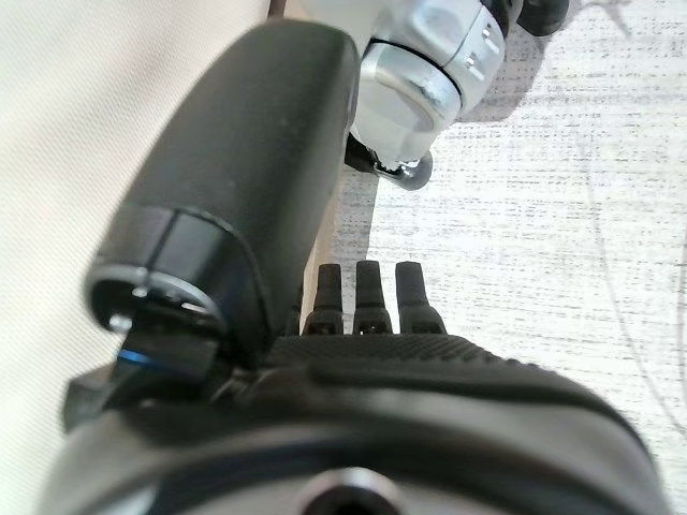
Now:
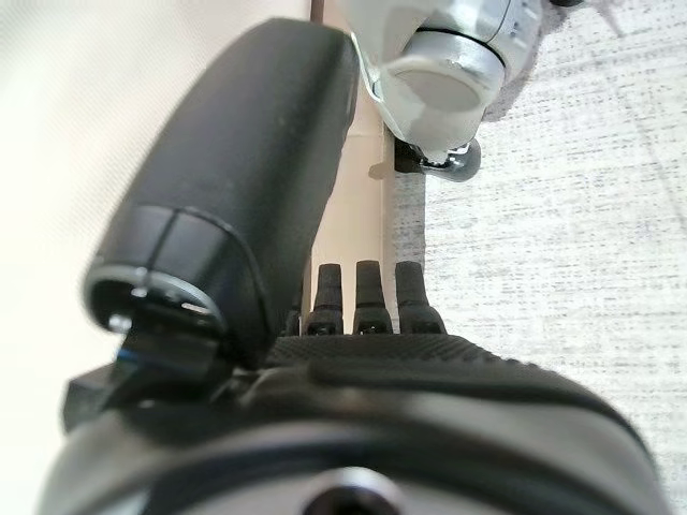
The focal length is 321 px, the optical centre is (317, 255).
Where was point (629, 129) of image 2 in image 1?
[566, 167]
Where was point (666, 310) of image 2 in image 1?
[565, 336]
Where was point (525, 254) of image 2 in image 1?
[455, 268]
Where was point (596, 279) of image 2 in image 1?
[511, 299]
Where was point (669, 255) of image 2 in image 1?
[577, 288]
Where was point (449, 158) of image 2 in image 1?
[400, 167]
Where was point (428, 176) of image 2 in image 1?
[381, 179]
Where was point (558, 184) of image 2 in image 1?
[495, 207]
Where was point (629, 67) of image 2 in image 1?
[578, 107]
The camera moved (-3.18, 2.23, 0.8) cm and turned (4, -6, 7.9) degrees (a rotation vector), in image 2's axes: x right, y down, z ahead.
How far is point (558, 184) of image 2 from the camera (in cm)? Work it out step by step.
In image 1: (495, 207)
Lens distortion: small
With the camera's turn undone = (495, 207) rotated by (-4, 6, -7.9) degrees = (532, 200)
Disparity in x = 532 − 558 = -26 px
Pixels from centre = 532 − 317 = 215 px
Depth = (focal length × move right − pixels from centre × move ahead) / disparity = (321 × (-3.18) − 215 × 0.8) / (-26) = (-1020.78 − 172) / (-26) = -1192.78 / (-26) = 45.9 cm
